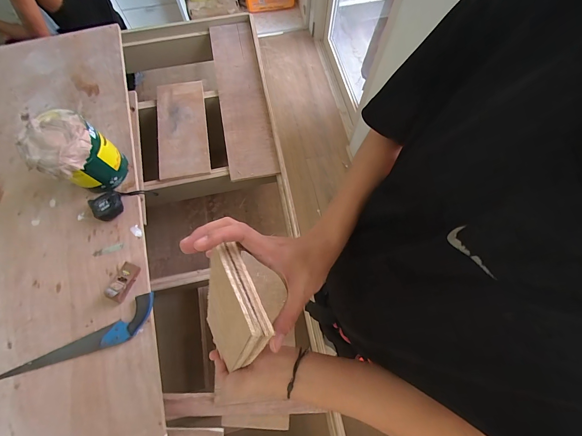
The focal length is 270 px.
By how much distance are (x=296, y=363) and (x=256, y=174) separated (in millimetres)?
832

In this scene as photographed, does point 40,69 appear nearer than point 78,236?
No

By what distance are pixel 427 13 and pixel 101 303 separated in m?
1.297

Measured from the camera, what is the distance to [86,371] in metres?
0.706

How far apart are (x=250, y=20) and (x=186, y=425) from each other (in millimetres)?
1633

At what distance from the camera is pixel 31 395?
705 millimetres

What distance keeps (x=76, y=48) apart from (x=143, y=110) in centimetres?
27.9

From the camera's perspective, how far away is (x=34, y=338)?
0.741 m

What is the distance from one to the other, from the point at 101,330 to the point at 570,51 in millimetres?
978

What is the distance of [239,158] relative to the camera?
110.2 cm

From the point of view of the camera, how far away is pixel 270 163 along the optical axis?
3.615 ft

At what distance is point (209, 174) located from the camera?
109.0cm

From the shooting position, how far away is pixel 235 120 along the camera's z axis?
1.149 m

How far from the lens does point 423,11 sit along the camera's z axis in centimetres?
84.8

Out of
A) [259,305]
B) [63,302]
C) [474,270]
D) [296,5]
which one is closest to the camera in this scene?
[474,270]

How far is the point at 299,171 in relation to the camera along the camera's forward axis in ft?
5.049

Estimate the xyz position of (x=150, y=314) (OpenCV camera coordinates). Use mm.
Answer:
(-392, 268, 765)

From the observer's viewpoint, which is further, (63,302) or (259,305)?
(63,302)

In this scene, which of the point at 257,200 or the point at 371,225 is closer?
the point at 371,225

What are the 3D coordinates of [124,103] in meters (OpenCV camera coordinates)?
(-0.588, -0.407, 0.973)

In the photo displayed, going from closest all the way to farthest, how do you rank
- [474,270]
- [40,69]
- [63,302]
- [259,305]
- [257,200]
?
[474,270] → [259,305] → [63,302] → [40,69] → [257,200]

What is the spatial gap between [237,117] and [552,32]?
110.9 cm

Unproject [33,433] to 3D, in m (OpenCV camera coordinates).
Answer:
(-0.637, 0.532, 0.680)
